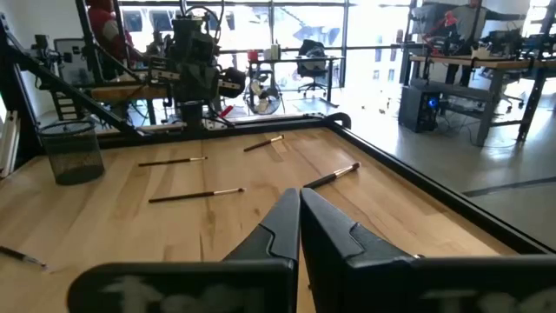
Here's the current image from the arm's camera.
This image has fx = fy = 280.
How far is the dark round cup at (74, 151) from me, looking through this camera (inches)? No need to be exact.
Close to 19 inches.
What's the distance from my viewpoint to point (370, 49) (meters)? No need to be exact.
Roughly 4.85 meters.
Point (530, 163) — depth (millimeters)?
Close to 2528 millimeters.
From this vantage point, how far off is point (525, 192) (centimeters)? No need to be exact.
About 208 centimeters from the camera.
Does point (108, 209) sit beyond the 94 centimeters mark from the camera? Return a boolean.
false
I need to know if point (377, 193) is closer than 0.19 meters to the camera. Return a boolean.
false
